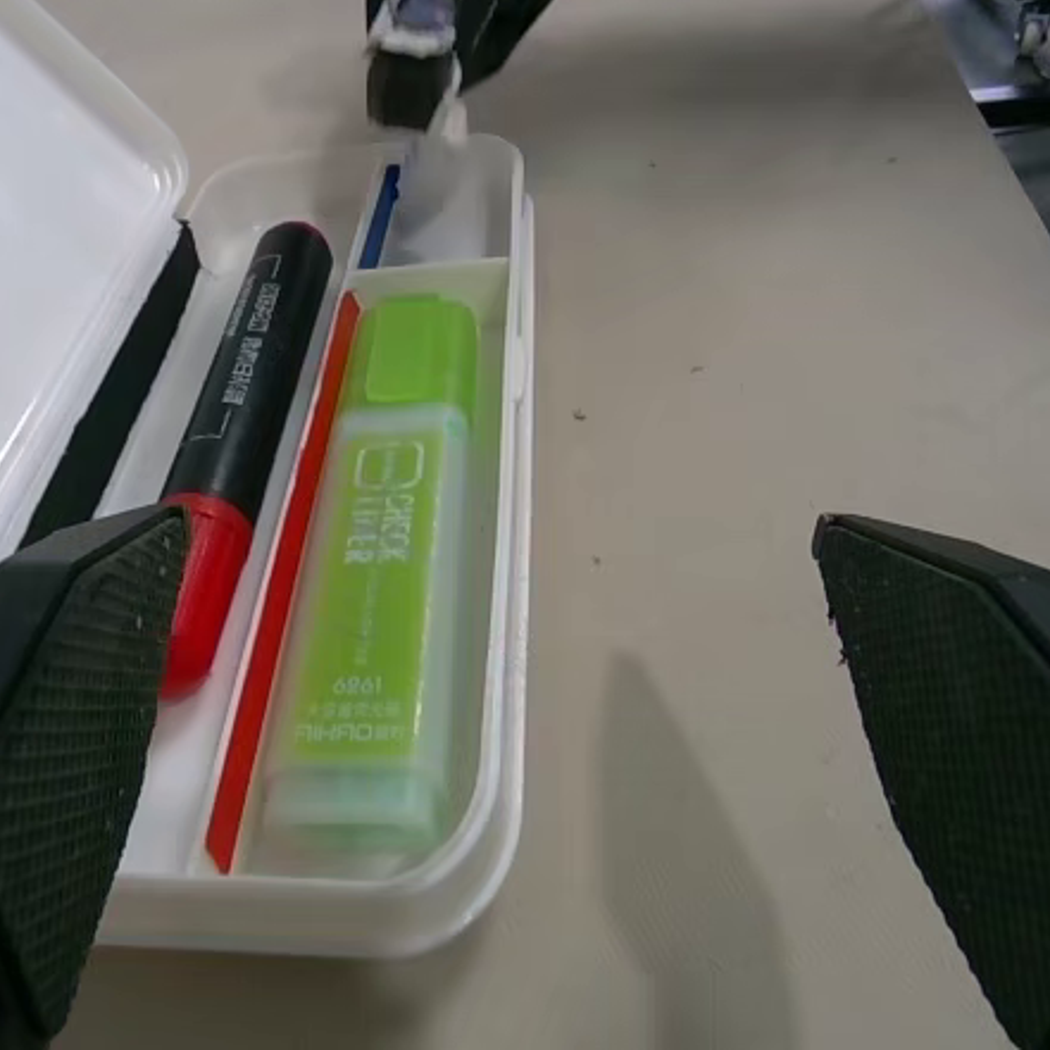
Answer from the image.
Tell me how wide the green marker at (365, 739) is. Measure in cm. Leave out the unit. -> 2.4
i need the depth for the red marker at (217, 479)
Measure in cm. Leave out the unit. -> 16.2
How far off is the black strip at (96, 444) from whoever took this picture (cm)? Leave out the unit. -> 18.5
